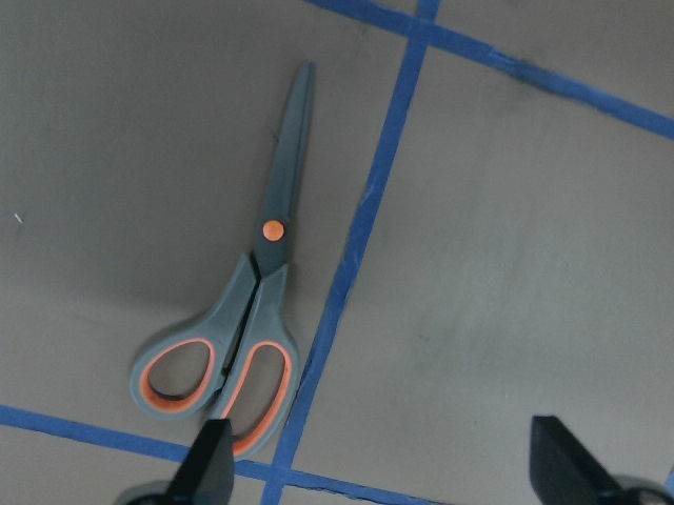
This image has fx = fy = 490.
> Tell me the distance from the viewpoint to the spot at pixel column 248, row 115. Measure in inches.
9.2 inches
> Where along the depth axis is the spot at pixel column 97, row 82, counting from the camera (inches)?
8.8 inches
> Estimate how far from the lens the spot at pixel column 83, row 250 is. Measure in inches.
9.3 inches
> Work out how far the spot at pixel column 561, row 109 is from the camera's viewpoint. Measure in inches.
9.9 inches
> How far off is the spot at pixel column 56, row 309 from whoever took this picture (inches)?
9.4 inches
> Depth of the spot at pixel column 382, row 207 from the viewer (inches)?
9.8 inches
